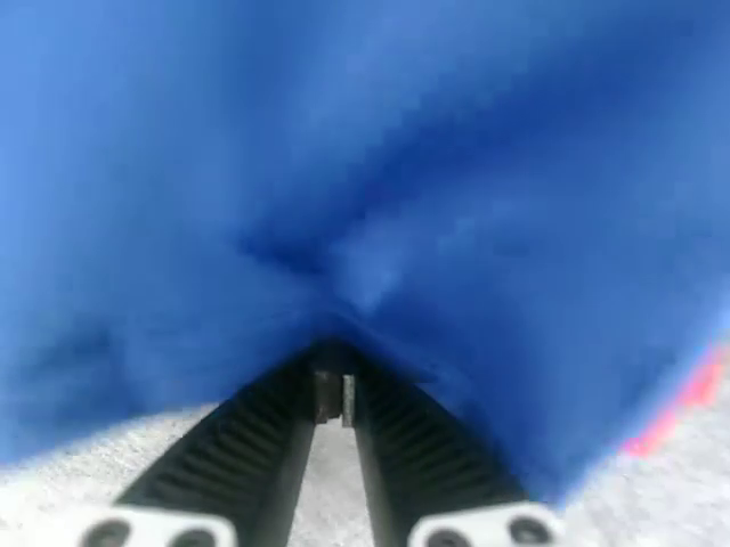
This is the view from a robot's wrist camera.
The spot at 161,492 appears at a camera distance of 81 millimeters.
The spot at 610,480 appears at a camera distance of 181 millimeters.
The spot at 358,331 appears at a camera distance of 141 millimeters.
The spot at 235,481 appears at a camera distance of 86 millimeters.
The spot at 348,466 appears at a camera distance of 182 millimeters.
The spot at 340,487 appears at a camera distance of 187 millimeters.
Looking through the camera, the spot at 160,426 is about 184 millimeters away.
The direct distance between the spot at 340,487 and the spot at 610,480 works out to 95 millimeters.
